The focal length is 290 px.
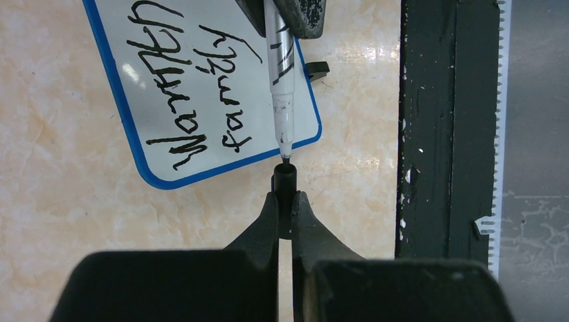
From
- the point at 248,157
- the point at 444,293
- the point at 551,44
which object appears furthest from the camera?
the point at 551,44

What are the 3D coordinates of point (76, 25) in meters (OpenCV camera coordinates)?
(-0.257, -0.167, 0.359)

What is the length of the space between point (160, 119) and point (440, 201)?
0.336 metres

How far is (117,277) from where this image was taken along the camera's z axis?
3.2 centimetres

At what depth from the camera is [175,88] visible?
21.5 cm

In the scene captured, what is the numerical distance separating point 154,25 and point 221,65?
0.190 ft

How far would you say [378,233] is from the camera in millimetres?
372

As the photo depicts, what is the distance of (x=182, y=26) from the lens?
8.95 inches

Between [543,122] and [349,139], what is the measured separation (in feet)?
0.795

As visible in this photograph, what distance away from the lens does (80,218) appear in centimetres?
37.4

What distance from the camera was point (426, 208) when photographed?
36.6 centimetres

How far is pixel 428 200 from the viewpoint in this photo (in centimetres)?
36.5

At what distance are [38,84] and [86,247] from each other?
21.4cm

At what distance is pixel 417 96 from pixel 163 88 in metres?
0.295

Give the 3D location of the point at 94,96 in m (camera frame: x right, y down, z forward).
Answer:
(-0.237, -0.080, 0.364)

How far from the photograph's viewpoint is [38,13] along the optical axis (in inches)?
14.12

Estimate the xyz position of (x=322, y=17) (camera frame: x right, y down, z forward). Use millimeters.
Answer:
(14, -53, 107)

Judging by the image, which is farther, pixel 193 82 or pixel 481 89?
pixel 481 89

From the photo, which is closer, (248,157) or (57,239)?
(248,157)

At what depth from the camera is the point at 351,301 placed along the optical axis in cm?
3.0

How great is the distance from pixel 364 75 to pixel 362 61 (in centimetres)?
1.7

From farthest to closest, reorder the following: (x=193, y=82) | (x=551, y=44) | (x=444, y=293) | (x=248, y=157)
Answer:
(x=551, y=44) > (x=248, y=157) > (x=193, y=82) > (x=444, y=293)
